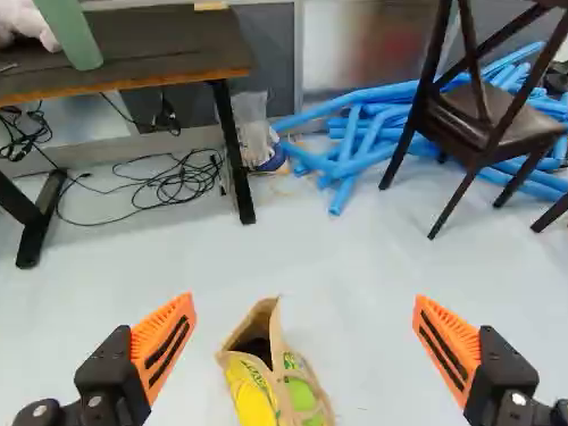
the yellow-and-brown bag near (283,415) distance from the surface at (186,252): 798 mm
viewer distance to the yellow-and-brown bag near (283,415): 518 mm
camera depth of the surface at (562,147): 1311 mm
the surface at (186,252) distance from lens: 1161 mm
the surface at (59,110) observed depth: 1360 mm
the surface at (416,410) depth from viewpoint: 730 mm
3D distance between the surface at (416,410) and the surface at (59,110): 1881 mm
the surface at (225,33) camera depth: 979 mm
